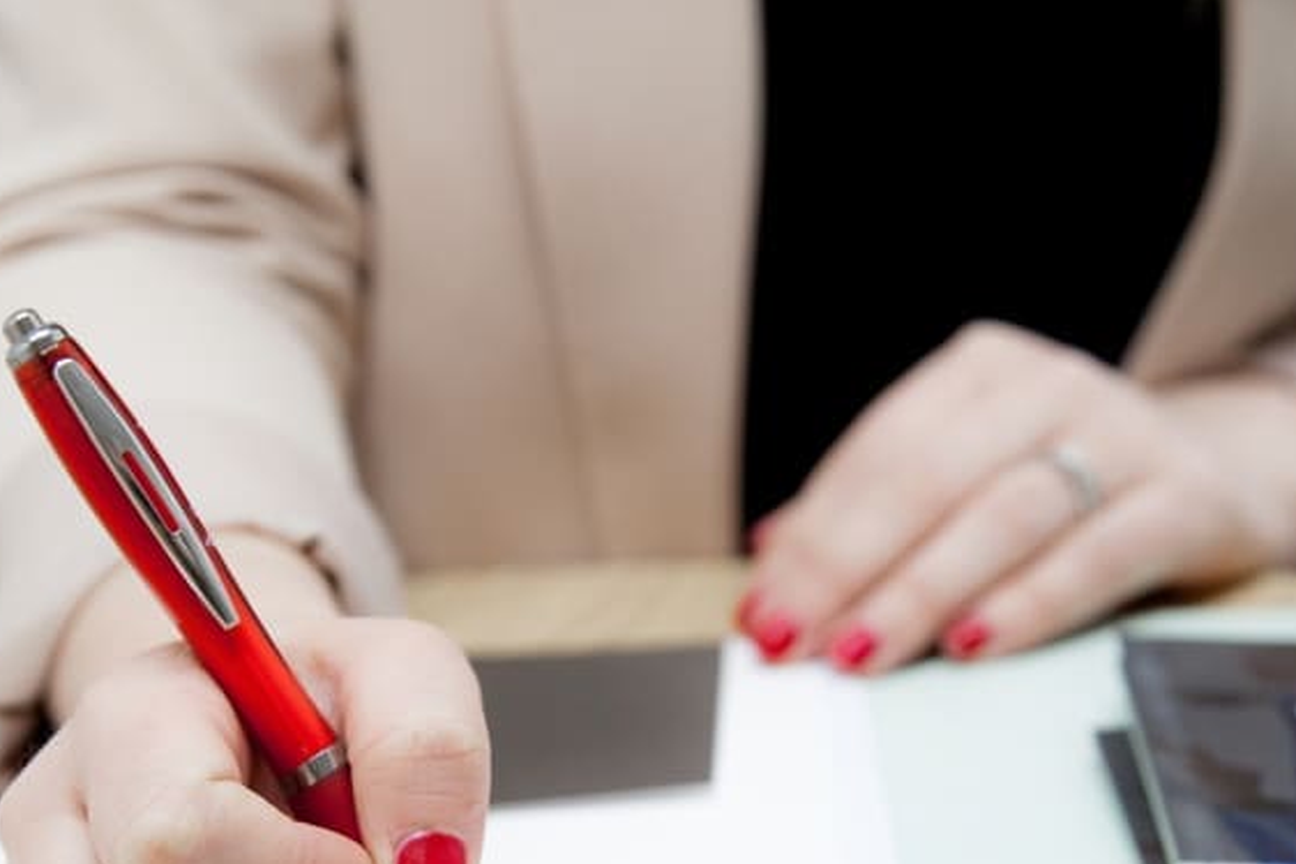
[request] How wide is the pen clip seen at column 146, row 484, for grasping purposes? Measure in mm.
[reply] About 6 millimetres across.
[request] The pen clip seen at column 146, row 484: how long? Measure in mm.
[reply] Roughly 45 millimetres.
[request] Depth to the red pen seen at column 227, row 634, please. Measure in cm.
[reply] Close to 40.6 centimetres.
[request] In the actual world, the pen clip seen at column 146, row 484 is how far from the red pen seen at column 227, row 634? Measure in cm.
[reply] Roughly 2.5 centimetres.
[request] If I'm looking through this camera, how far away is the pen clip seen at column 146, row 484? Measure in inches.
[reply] It's 15.6 inches away.
